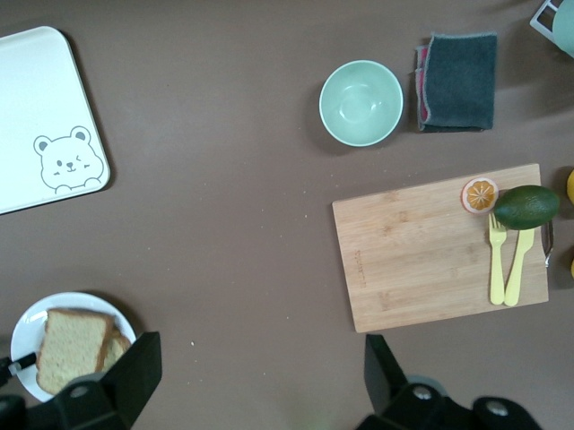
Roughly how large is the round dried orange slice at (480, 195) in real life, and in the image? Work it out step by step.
Physical size ≈ 5.7 cm
Edges: (461, 195), (498, 195)
Size in the image = 498 − 461 = 37 px
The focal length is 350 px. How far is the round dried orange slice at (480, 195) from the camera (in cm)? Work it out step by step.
Depth = focal length × physical size / size in the image = 350 × 5.7 / 37 = 53.9 cm
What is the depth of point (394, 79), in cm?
48.5
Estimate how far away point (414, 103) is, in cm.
54.2
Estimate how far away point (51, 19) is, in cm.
55.1
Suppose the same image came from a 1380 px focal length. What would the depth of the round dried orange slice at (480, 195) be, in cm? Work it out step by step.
Depth = focal length × physical size / size in the image = 1380 × 5.7 / 37 = 212.6 cm
